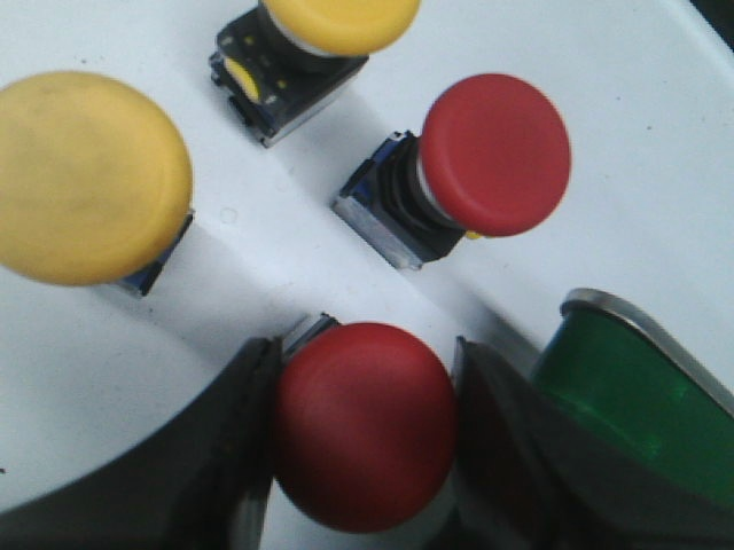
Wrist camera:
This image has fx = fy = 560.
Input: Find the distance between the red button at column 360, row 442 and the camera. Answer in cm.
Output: It's roughly 10.3 centimetres from the lens.
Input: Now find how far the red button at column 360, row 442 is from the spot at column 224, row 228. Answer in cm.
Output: Straight line: 9.9 centimetres.
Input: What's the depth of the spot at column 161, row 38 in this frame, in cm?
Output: It's 17.9 centimetres away.
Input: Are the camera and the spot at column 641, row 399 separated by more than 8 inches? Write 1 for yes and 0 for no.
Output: 0
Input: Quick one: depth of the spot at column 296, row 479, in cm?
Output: Around 10.3 centimetres.
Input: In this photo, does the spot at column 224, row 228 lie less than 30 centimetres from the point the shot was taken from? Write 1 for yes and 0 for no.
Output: 1
